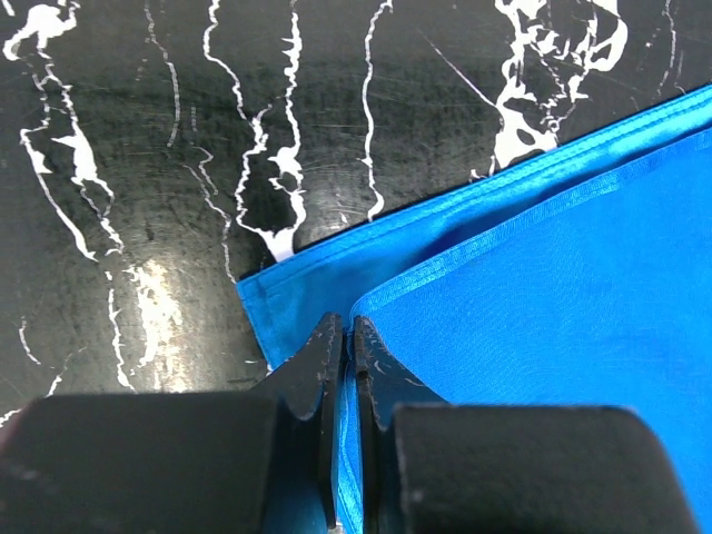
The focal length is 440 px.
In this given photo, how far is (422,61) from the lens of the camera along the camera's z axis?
155 millimetres

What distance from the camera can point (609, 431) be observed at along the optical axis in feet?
0.109

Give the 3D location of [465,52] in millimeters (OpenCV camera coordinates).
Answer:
(40, -80, 158)

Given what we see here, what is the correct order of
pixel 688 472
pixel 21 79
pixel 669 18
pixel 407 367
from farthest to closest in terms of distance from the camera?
1. pixel 669 18
2. pixel 21 79
3. pixel 407 367
4. pixel 688 472

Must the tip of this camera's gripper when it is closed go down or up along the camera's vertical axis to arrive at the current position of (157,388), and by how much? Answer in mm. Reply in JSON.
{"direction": "down", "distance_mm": 24}

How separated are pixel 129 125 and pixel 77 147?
0.058ft

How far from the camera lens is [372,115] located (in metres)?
0.155

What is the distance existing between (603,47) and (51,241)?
0.704 feet

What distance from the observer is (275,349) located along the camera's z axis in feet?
0.523

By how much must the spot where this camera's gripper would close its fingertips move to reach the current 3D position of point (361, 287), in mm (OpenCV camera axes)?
(3, -13, 13)

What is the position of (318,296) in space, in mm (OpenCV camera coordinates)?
(-14, 9, 159)

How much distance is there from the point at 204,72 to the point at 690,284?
0.218m

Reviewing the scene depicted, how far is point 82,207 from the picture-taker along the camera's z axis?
0.461 feet

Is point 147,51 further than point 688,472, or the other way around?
point 147,51

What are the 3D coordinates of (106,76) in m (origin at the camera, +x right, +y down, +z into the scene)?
(-0.079, -0.061, 0.135)

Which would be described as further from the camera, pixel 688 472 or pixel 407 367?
pixel 407 367

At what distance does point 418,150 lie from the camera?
0.161 m

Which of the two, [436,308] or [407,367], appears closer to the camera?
[407,367]

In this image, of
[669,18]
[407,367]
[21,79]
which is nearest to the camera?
[407,367]

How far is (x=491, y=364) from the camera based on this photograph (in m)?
0.176

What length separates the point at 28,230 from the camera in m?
0.138

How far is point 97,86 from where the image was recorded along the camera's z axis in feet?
0.442

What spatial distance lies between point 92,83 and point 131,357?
9.1cm

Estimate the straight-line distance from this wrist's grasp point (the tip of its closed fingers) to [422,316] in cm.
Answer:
3.2

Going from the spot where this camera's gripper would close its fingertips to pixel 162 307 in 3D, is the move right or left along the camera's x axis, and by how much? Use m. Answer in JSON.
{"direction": "left", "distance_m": 0.067}

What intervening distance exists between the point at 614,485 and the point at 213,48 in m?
0.155
